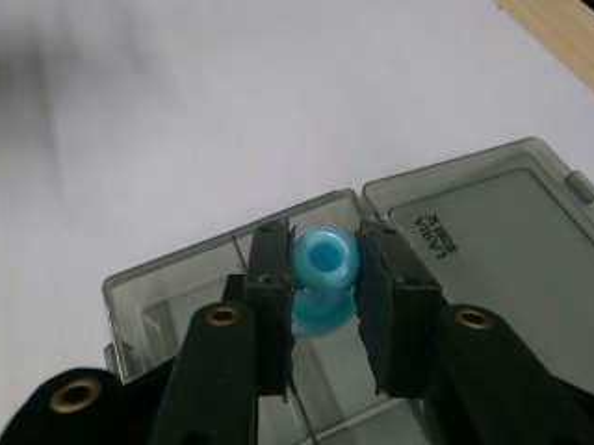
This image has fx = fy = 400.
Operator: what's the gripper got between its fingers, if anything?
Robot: It's holding a small, shiny light blue piece with a round hole in its end.
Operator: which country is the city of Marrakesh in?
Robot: Marrakesh is in Morocco.
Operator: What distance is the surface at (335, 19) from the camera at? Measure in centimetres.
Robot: 34.0 centimetres
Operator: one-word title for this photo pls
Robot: Grasp
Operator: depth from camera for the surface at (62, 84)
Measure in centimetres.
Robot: 30.9 centimetres
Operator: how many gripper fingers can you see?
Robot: Two fingers
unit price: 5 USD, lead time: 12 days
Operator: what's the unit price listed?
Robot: 5 USD
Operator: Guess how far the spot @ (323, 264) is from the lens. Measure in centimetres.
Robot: 9.8 centimetres
